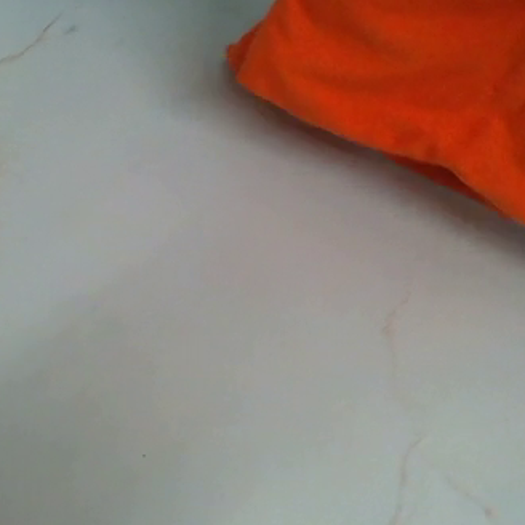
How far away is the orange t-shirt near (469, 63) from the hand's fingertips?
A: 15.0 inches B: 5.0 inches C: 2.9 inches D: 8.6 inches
D
